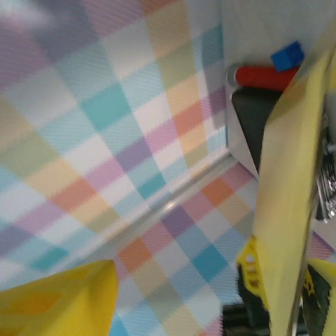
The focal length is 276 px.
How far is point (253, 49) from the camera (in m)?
0.555
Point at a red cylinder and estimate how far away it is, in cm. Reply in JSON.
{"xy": [262, 76], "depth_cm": 52.1}
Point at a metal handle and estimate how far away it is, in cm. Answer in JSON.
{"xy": [335, 176], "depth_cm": 56.4}
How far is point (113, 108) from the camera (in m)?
0.568
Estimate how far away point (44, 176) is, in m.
0.574
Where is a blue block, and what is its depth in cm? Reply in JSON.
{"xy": [287, 55], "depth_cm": 44.4}
